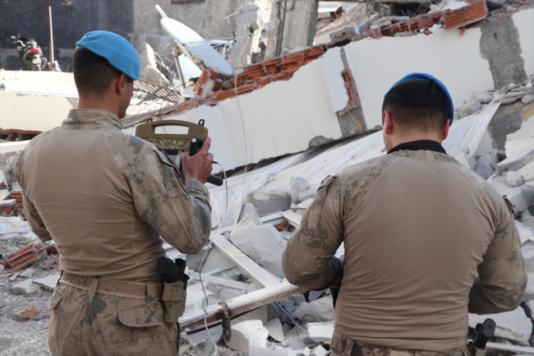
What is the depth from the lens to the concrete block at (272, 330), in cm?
267.2
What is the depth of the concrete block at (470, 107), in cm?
553.5
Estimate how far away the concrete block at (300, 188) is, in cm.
427.0
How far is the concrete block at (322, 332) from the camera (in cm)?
245.1
